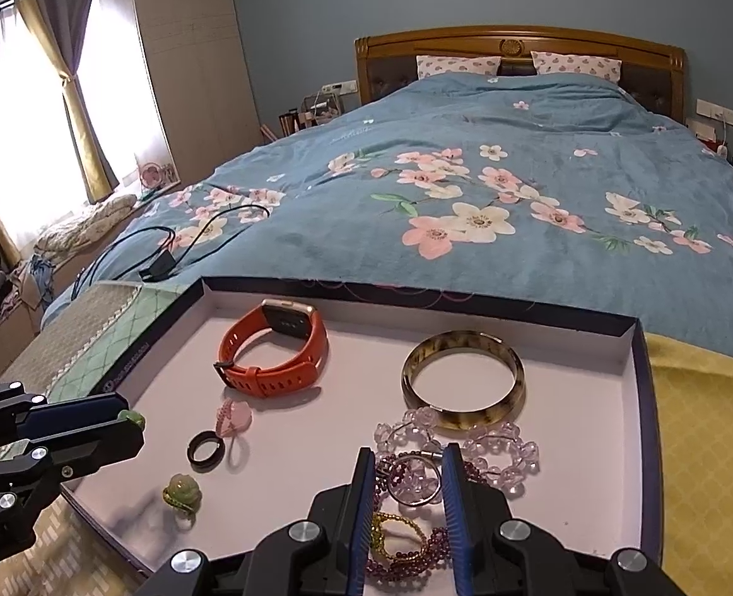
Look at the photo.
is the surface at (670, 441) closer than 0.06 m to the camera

No

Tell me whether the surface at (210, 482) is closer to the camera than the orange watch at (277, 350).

Yes

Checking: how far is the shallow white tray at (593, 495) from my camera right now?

About 0.124 m

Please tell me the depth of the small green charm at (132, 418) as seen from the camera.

About 0.143 m

